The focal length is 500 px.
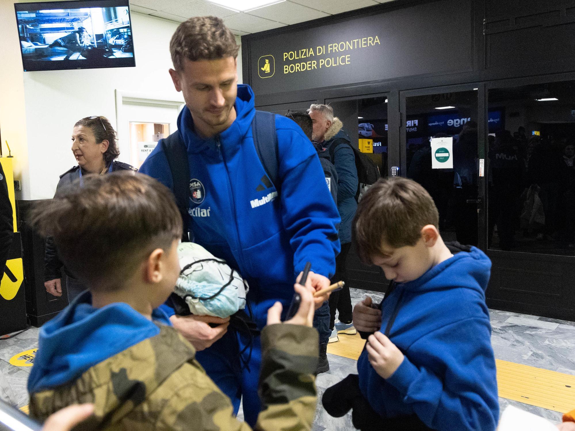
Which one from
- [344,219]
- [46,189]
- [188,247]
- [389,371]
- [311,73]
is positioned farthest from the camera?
[311,73]

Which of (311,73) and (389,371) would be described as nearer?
(389,371)

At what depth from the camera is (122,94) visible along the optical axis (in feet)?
17.5

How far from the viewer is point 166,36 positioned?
5.85 meters

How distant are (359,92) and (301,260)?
4.60 m

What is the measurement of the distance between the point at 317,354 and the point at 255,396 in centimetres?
60

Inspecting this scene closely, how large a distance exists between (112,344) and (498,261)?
182 inches

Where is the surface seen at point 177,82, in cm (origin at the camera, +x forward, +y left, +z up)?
(141, 31, 37)

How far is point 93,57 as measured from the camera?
4.57 m

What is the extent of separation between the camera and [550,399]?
2.93m

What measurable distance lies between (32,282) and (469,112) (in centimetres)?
443

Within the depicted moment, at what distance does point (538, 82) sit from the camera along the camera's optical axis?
441 cm

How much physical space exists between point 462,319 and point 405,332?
138 mm

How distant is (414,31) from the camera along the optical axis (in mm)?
5123

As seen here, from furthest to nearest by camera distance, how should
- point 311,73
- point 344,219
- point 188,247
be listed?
1. point 311,73
2. point 344,219
3. point 188,247

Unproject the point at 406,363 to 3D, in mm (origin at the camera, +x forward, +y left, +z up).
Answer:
(1115, -265, -329)

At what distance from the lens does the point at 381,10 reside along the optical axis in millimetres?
5311

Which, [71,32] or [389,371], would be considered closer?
[389,371]

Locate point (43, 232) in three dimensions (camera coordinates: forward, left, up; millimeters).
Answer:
(842, 412, -29)

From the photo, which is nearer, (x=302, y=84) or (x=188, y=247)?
(x=188, y=247)

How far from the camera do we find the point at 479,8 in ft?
15.3

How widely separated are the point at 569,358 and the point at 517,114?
7.19 ft

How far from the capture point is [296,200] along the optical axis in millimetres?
1391
